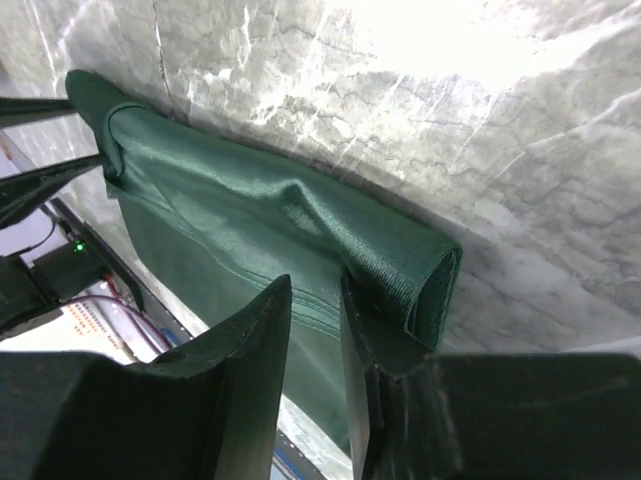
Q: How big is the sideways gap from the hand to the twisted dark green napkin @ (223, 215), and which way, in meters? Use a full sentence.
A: The sideways correction needed to align the end effector with the twisted dark green napkin @ (223, 215) is 0.040 m to the left.
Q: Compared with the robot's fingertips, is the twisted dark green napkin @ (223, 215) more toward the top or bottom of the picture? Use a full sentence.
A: The twisted dark green napkin @ (223, 215) is closer to the top edge than the robot's fingertips.
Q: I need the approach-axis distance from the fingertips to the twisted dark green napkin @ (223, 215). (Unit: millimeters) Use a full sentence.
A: Moving straight along its axis, the tool tip reaches the level of the twisted dark green napkin @ (223, 215) after 35 mm.
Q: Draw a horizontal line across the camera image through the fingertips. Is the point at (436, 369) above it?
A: No.
